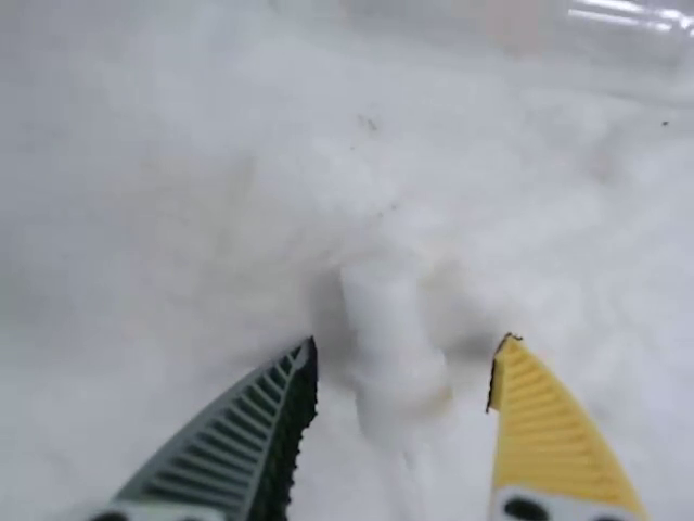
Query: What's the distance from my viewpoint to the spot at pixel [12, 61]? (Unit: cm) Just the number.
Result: 10.3
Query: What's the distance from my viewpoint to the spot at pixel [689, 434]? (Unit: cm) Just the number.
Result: 15.1
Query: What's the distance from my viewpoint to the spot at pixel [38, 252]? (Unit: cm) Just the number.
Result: 11.4
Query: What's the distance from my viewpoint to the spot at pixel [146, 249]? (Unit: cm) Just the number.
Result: 11.7
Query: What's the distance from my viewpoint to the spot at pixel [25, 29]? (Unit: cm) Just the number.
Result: 10.1
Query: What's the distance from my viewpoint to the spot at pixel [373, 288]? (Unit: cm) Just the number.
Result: 12.1
